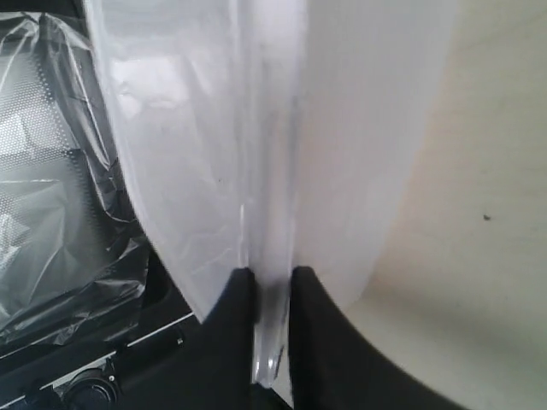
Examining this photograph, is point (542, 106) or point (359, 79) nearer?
point (542, 106)

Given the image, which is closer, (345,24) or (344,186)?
(345,24)

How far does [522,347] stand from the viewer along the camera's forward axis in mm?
121

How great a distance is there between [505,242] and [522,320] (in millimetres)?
23

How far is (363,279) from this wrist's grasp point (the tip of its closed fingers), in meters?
0.068

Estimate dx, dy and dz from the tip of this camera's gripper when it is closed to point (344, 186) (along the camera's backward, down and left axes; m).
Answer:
(-0.029, -0.034, -0.024)

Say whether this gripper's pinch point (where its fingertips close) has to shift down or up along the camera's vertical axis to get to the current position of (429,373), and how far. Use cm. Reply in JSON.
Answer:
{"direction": "down", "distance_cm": 3.7}

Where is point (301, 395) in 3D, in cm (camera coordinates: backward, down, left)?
(-9.8, 4.8, -0.7)

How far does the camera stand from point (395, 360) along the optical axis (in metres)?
0.178

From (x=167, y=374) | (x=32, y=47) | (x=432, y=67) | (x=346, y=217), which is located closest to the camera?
(x=167, y=374)

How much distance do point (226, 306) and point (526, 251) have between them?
0.259 ft

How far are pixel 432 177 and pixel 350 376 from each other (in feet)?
0.260

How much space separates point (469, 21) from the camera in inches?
4.11

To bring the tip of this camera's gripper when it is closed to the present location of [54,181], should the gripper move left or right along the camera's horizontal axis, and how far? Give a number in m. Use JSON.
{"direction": "left", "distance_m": 0.194}

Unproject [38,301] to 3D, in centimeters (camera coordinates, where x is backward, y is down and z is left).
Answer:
(-37.2, 10.1, 20.4)

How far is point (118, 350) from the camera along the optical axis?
40.9 cm

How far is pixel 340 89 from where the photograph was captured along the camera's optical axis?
5.24 inches

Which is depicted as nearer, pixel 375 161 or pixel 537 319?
pixel 537 319

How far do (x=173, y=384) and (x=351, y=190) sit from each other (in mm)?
100

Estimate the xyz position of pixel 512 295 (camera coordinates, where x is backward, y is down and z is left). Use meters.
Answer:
(-0.118, 0.030, -0.067)

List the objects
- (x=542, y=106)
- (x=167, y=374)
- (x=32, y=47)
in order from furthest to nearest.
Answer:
1. (x=32, y=47)
2. (x=542, y=106)
3. (x=167, y=374)

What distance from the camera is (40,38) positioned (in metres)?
0.360

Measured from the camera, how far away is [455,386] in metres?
0.151

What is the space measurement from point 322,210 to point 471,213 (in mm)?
51

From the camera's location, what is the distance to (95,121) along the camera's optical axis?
1.257 feet

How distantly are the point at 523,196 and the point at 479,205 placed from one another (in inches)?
0.52

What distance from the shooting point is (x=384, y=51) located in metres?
0.123
